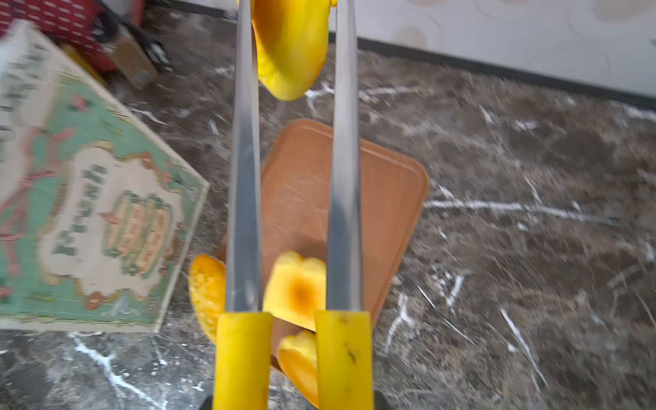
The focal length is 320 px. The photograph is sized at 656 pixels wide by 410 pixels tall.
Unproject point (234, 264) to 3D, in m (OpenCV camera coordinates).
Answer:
(-0.023, 0.014, 0.075)

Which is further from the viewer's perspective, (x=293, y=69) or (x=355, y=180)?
(x=293, y=69)

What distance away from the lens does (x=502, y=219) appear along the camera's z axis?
1.429ft

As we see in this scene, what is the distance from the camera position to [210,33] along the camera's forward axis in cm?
55.9

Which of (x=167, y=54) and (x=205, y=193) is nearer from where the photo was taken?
(x=205, y=193)

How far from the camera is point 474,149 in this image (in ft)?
1.539

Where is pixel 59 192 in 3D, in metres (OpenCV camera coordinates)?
(-0.227, -0.010, 0.246)

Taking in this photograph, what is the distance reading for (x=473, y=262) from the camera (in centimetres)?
41.8

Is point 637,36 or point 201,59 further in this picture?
point 201,59

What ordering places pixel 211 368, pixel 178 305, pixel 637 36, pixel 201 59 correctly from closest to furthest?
1. pixel 211 368
2. pixel 178 305
3. pixel 637 36
4. pixel 201 59

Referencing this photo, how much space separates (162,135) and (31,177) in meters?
0.288

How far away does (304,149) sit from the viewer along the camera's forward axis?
18.70 inches

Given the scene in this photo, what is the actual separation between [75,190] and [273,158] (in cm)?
26.0

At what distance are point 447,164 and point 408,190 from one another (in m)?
0.071

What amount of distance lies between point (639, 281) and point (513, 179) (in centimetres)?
17.0

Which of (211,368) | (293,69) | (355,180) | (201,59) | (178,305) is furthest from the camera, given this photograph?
(201,59)

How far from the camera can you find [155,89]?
0.526 m

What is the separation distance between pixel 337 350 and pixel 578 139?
1.721 feet

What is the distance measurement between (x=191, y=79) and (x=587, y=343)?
2.105ft

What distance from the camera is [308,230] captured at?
0.435 m

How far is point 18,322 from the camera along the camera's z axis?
0.229 metres

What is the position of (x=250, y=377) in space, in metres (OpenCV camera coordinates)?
(-0.018, 0.036, 0.068)

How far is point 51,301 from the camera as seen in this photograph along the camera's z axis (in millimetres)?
253
